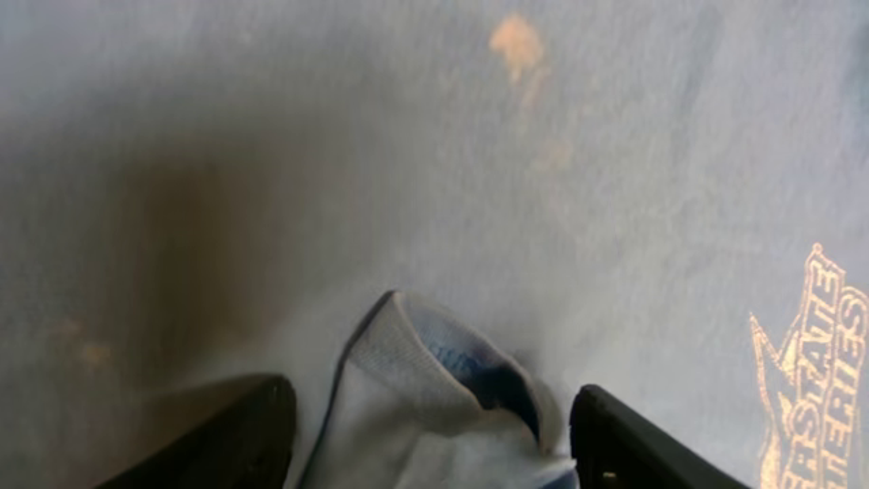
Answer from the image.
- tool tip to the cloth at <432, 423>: 0.8 centimetres.
